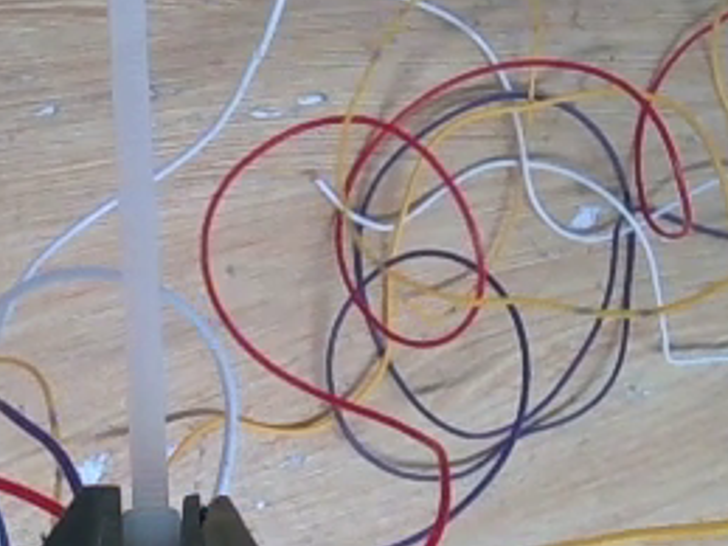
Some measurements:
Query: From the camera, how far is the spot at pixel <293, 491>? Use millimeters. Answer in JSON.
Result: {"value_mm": 332}
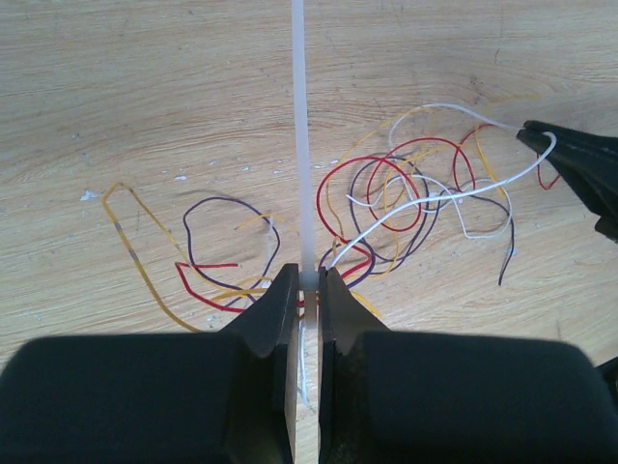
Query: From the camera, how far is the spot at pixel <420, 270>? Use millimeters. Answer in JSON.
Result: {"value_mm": 367}
